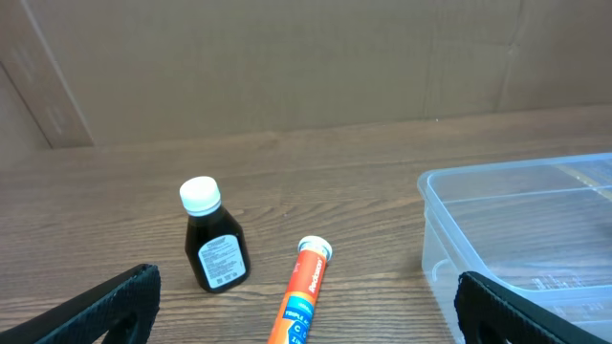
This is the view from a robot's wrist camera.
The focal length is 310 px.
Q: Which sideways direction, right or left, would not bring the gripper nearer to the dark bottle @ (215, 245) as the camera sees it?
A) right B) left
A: A
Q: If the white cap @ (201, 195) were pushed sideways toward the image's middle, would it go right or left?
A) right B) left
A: A
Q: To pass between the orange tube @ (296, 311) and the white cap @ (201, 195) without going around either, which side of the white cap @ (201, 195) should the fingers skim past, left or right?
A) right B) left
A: A
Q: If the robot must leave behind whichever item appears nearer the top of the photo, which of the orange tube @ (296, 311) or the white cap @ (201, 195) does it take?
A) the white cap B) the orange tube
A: B
